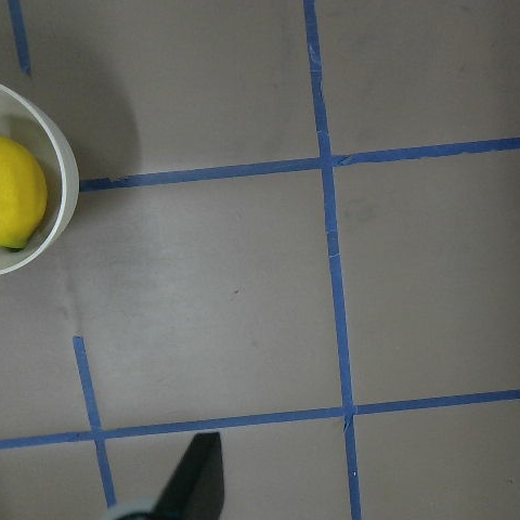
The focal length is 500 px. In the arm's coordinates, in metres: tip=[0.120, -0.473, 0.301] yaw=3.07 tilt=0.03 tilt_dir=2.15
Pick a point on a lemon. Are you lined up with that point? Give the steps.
Lemon: at (10, 192)
Going straight down, the gripper lands at: (342, 277)
Offset right in the image ≈ -0.259 m
Offset up in the image ≈ 0.084 m
Image right, in the arm's axes = (cos(yaw), sin(yaw)) = (cos(3.07), sin(3.07)) = (-0.997, 0.072)
Image up, in the arm's axes = (-sin(yaw), cos(yaw)) = (-0.072, -0.997)
Move = offset right × image right + offset up × image up = -0.259 × (-0.997, 0.072) + 0.084 × (-0.072, -0.997) = (0.252, -0.102) m
Goal = tip + move = (0.120, -0.473) + (0.252, -0.102) = (0.372, -0.575) m
Distance to move = √(0.252² + (-0.102)²) = 0.272 m
Lined up (within 0.02 m)? 0.272 ≥ 0.02, so no
